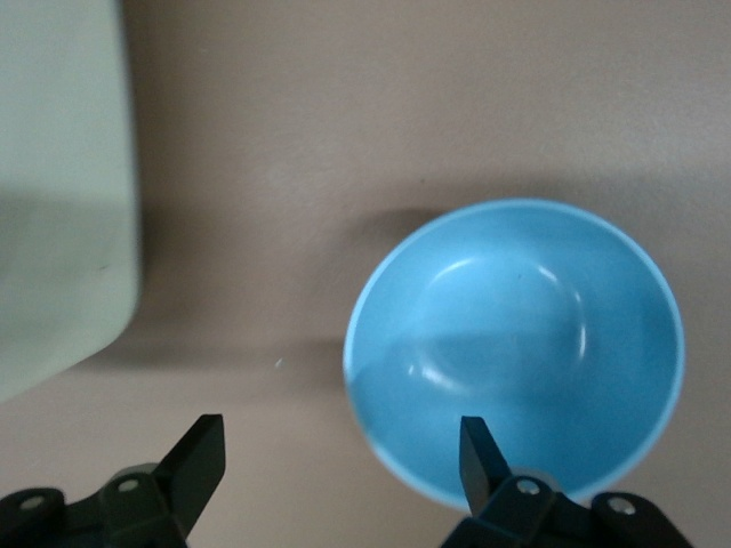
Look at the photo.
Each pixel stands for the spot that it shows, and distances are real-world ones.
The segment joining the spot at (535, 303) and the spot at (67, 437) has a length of 0.268 meters.
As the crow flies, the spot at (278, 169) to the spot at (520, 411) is 0.171 meters.
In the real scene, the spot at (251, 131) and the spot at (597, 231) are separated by 0.164 meters, point to point.
